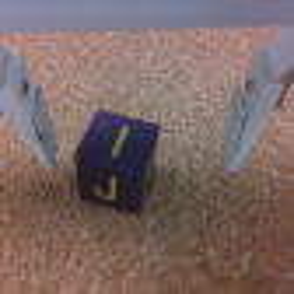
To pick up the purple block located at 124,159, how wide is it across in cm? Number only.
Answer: 3.1
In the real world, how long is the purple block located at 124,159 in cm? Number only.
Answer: 4.4
